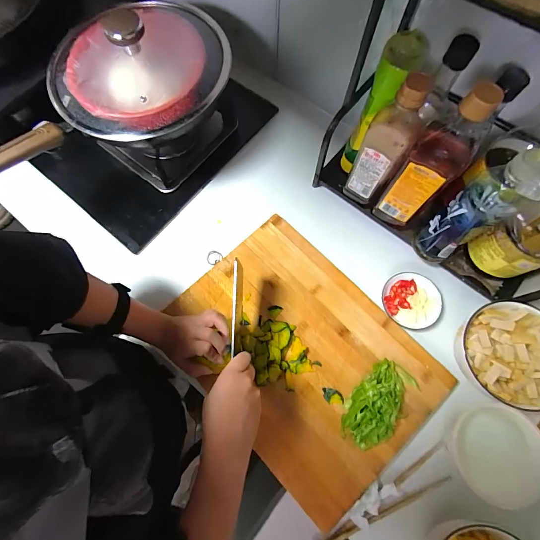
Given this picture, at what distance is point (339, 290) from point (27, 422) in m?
0.45

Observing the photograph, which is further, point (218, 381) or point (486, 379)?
point (486, 379)

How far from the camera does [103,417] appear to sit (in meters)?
0.33

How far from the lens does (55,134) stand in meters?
0.45

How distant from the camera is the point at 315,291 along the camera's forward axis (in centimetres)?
53.2

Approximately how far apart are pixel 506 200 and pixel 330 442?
43.3cm

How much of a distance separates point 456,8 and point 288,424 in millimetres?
637

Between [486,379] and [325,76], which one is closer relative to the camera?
[486,379]

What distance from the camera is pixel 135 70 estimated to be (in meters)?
0.49

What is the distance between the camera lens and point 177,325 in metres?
0.45

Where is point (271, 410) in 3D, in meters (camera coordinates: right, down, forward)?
(0.001, 0.228, 0.482)

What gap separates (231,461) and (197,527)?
2.45 inches

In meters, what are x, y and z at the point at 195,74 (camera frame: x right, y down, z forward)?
(-0.123, -0.317, 0.487)

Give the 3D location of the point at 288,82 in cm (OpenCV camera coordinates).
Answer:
(3.8, -40.7, 66.6)

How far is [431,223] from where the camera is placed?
19.64 inches

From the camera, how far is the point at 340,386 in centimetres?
48.3

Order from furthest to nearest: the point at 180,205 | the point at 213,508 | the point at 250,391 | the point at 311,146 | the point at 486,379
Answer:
the point at 311,146 > the point at 180,205 > the point at 486,379 > the point at 250,391 > the point at 213,508

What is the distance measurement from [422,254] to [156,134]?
48.4cm

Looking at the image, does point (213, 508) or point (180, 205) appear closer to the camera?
point (213, 508)

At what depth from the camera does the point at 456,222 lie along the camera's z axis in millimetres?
464

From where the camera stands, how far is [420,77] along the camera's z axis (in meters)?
0.36

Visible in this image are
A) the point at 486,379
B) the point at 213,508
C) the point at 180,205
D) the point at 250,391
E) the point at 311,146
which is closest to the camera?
the point at 213,508

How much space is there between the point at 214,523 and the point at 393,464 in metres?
0.32
